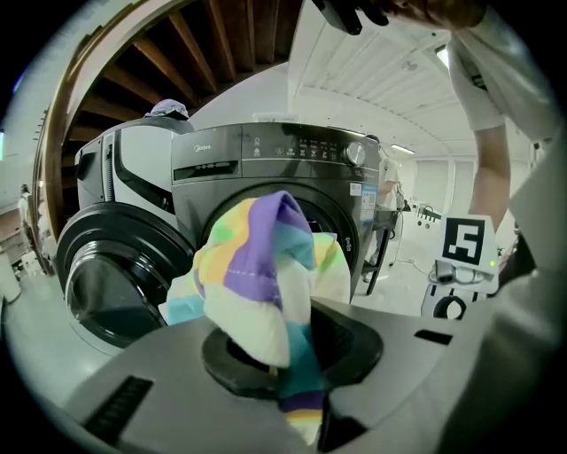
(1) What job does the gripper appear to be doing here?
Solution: It appears to be handling laundry by the washing machines.
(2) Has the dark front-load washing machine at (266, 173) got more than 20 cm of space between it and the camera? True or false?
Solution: True
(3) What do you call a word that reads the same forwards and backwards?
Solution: A palindrome
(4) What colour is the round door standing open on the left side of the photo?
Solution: The round door is black.
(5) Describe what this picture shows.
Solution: A fisheye view shows a gripper with a multicoloured striped cloth in front of Midea laundry machines, with a wooden staircase overhead and a bright room behind.
